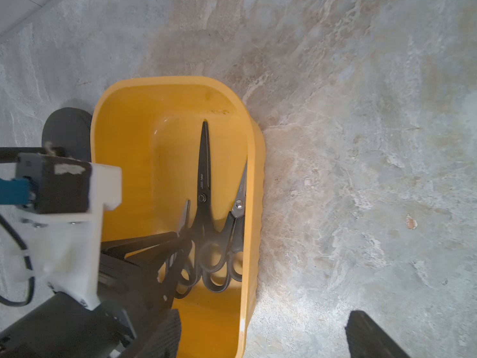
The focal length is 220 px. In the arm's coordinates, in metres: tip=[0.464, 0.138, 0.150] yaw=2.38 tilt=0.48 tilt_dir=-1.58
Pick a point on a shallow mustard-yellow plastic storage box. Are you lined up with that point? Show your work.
Shallow mustard-yellow plastic storage box: at (150, 113)
Where the gripper would land: (308, 234)
Offset right in the image ≈ -0.172 m
Offset up in the image ≈ 0.117 m
Image right, in the arm's axes = (cos(yaw), sin(yaw)) = (cos(2.38), sin(2.38)) = (-0.724, 0.690)
Image up, in the arm's axes = (-sin(yaw), cos(yaw)) = (-0.690, -0.724)
Move = offset right * image right + offset up * image up = -0.172 * (-0.724, 0.690) + 0.117 * (-0.690, -0.724) = (0.044, -0.203) m
New position = tip + move = (0.464, 0.138) + (0.044, -0.203) = (0.508, -0.065) m
Length of the move = sqrt(0.044^2 + (-0.203)^2) = 0.208 m
Lined up (within 0.02 m)? 0.208 >= 0.02, so no
